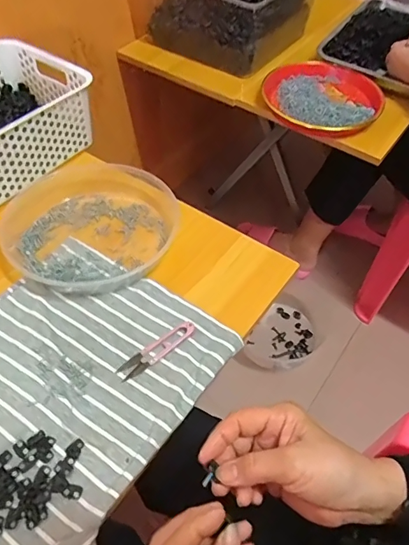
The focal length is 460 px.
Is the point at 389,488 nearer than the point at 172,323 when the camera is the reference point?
Yes

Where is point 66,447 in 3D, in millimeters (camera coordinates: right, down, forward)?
(-139, 177, 464)

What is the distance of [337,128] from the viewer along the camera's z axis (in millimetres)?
787

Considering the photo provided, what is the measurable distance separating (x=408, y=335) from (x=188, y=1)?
0.917 m

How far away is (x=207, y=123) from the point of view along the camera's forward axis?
117.1 cm

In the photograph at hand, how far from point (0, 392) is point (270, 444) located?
0.310 metres

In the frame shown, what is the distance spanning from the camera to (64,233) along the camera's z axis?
25.58 inches

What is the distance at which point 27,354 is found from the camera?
53.1cm

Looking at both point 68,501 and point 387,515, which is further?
point 68,501

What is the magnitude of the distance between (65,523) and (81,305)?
9.72 inches

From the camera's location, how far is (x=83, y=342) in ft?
1.776

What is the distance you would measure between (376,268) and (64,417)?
837mm

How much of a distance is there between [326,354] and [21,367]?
78.9 cm

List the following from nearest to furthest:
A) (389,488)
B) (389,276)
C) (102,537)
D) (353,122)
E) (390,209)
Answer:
(389,488) < (102,537) < (353,122) < (389,276) < (390,209)

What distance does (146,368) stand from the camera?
0.520m

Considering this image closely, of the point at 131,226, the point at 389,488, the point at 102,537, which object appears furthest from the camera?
the point at 131,226

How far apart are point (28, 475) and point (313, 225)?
88.4cm

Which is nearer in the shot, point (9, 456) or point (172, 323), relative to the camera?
point (9, 456)

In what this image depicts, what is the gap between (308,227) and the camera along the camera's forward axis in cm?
114.6

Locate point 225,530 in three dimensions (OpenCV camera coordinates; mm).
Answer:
(15, 184, 318)

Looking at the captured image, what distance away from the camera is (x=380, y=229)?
1.337 metres

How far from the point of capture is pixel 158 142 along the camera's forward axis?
4.090 ft

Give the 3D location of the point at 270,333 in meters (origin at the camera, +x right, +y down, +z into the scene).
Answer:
(0.166, 0.154, 1.130)
